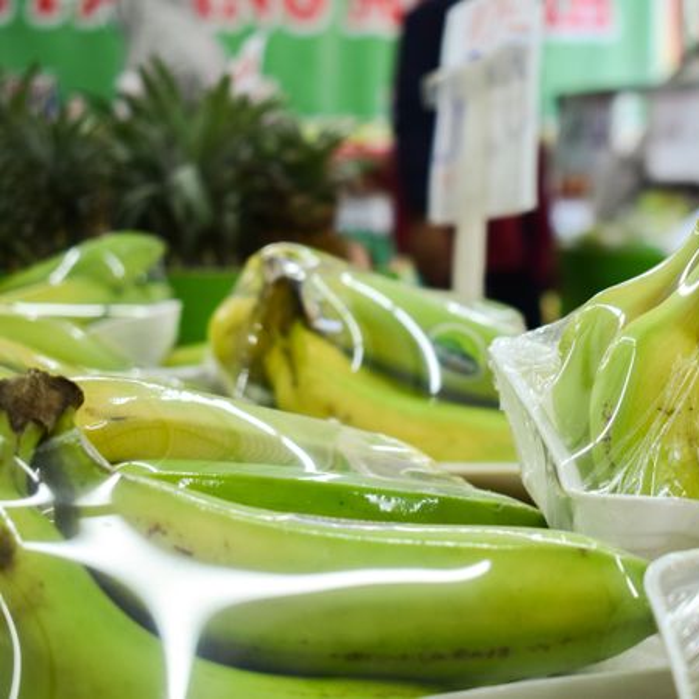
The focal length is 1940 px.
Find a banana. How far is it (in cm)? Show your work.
Pixel: (365, 583)
Edge pixels: (62, 518), (645, 634)
Span in the image = √((645 - 62)² + (634 - 518)²) = 594 px
True span ≈ 17.8 cm
Distance = focal length · true span / span in the image = 1940 · 17.8 / 594 = 58.1 cm
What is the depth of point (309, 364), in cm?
93.8
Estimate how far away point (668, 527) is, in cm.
62.8
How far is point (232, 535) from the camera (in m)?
0.586
